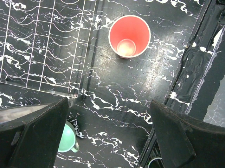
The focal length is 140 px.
> Compute the depth of the salmon-red cup at pixel <129, 34> in camera coordinates. [millimeters]
371 millimetres
> How far laterally do the gripper fingers have to travel to be aligned with the teal-green cup at pixel <67, 139>? [millimeters]
121 millimetres to the left
> Would the gripper have to move left or right to meet the salmon-red cup at pixel <129, 34>?
Right
> Quick check: fingertips to the teal-green cup at pixel <67, 139>, along the approach axis, how far? [millimeters]
50 millimetres
